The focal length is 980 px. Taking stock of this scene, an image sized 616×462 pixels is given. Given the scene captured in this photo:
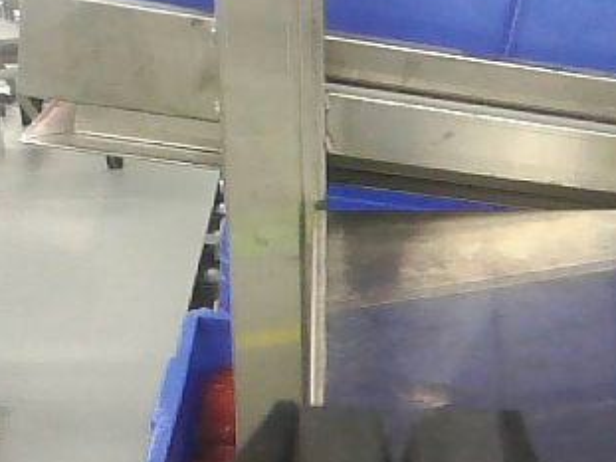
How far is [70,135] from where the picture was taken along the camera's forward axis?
2.243ft

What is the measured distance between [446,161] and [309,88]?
100 mm

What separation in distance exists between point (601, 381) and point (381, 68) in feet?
0.963

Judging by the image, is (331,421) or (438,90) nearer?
(331,421)

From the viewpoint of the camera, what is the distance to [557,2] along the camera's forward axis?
681 millimetres

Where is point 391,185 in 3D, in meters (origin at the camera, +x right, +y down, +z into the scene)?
(0.055, -0.030, 0.650)

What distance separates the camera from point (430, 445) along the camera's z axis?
10.1 centimetres

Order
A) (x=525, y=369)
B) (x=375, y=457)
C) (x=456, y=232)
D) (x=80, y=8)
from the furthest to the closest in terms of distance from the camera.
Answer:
1. (x=80, y=8)
2. (x=456, y=232)
3. (x=525, y=369)
4. (x=375, y=457)

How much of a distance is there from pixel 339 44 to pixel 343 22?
0.041m

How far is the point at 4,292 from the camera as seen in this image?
221.5 cm

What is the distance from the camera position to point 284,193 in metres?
0.619

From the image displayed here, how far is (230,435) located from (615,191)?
74.6 centimetres

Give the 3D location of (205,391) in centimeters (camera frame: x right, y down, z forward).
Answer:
(-12.4, 19.3, 118.6)

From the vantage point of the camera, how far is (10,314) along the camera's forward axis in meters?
2.118

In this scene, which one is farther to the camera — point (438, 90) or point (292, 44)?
point (438, 90)

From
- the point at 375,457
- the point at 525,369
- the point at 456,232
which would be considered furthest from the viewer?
the point at 456,232

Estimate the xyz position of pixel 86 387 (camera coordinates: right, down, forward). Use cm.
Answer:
(-41.0, 29.1, 184.6)

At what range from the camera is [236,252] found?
627 millimetres

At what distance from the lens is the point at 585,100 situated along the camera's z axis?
651mm

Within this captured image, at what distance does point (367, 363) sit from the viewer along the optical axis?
41.9 centimetres

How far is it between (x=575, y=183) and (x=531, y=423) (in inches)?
10.97

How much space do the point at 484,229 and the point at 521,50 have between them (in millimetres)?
177
